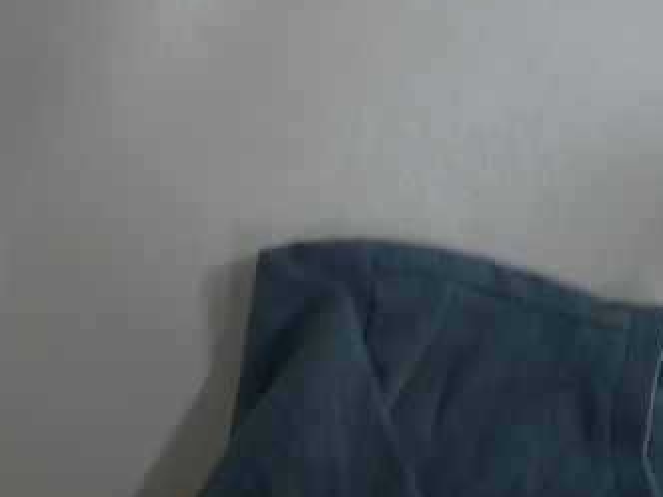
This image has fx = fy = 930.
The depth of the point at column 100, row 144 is 0.29 m.
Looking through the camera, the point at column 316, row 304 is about 0.31 m away.
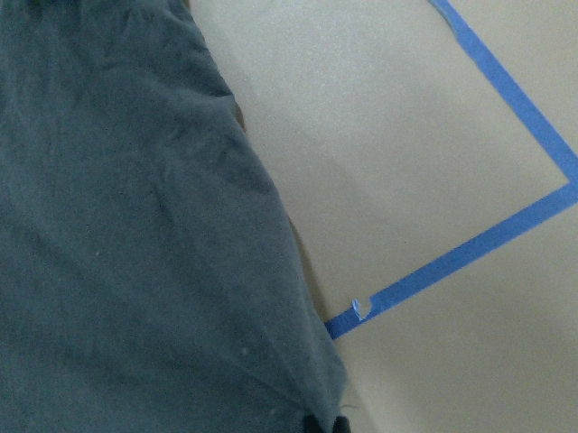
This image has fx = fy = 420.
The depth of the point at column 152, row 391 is 0.23 m.
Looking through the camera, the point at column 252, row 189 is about 0.23 m away.
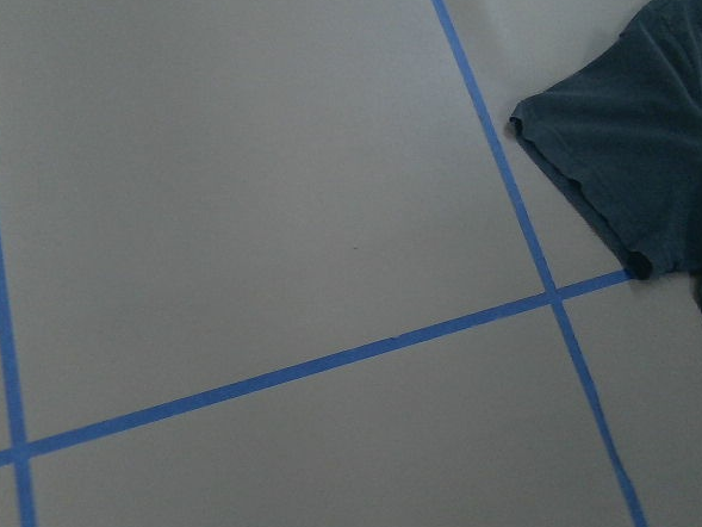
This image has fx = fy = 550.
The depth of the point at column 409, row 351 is 0.42 m.
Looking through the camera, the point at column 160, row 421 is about 0.39 m away.
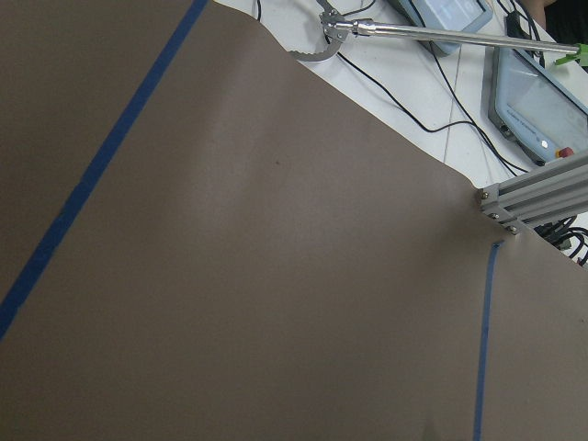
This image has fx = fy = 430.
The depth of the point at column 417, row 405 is 0.37 m.
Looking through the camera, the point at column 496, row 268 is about 0.49 m away.
